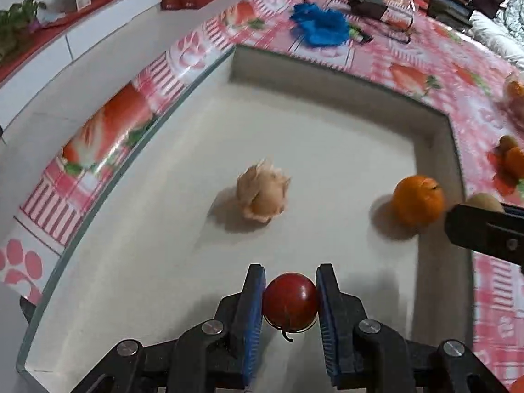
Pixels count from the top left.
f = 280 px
**From the camera's view, the orange at [417, 200] is on which side of the small red tomato at [290, 301]: right or left?
[a] left
[b] right**
b

**Explaining to a person looking back at the camera: is the pale peeled citrus on their left or right relative to the orange at [417, 200]?
[a] right
[b] left**
a

